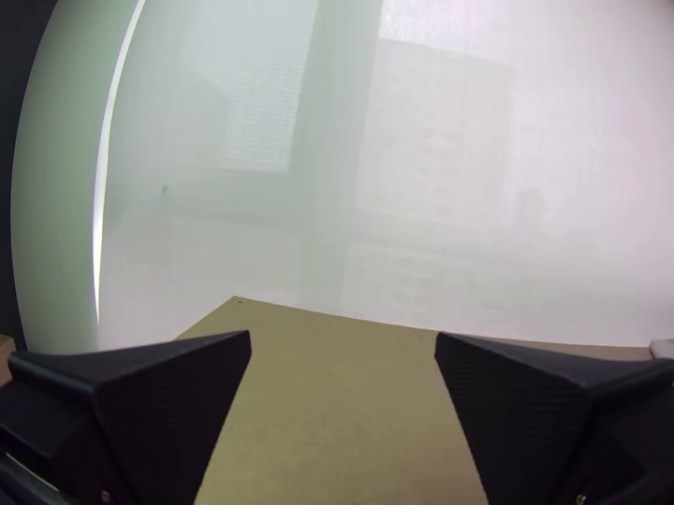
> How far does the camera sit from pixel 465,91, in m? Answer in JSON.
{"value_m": 0.506}
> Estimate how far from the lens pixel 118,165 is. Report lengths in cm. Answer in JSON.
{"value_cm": 59.1}
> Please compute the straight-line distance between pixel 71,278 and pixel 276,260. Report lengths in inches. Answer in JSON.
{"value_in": 24.6}
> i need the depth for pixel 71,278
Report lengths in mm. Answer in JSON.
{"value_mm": 664}
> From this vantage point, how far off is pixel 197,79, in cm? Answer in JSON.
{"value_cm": 54.1}
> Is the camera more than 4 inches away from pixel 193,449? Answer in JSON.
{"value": false}
